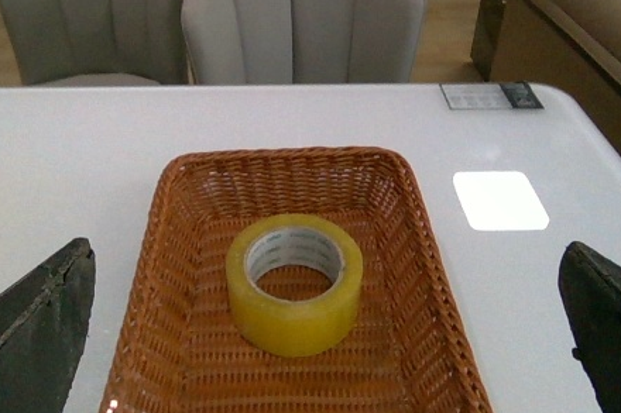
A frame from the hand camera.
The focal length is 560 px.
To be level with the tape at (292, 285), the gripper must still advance 0.288 metres.
